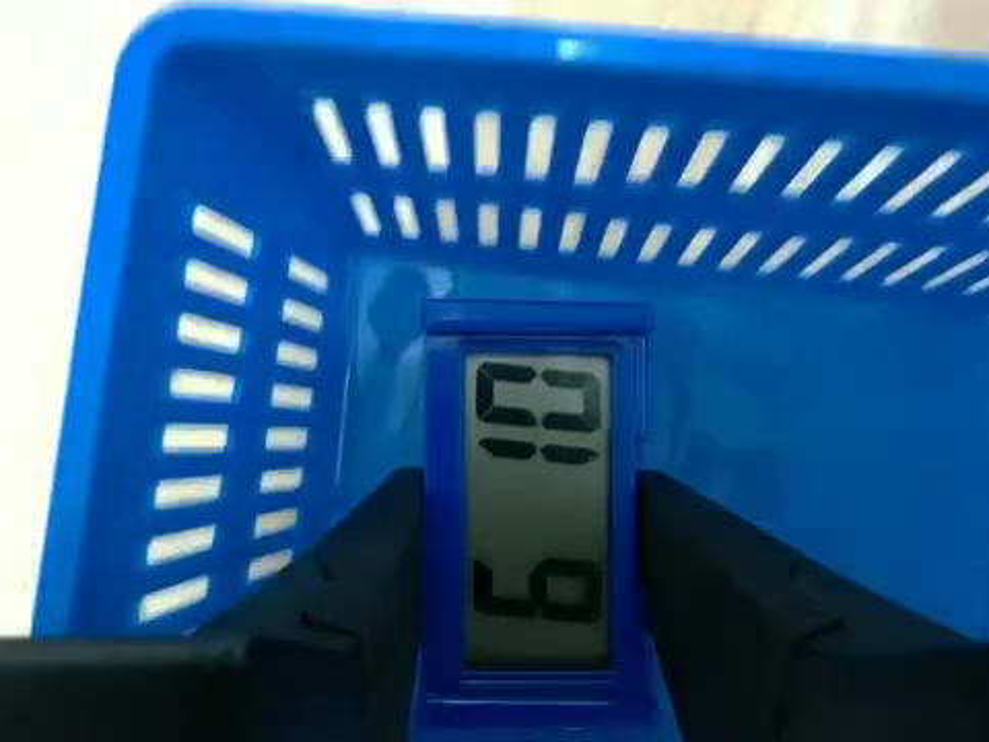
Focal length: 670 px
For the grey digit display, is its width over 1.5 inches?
no
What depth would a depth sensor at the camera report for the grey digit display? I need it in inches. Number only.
3.8
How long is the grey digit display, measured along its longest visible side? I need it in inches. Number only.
1.8
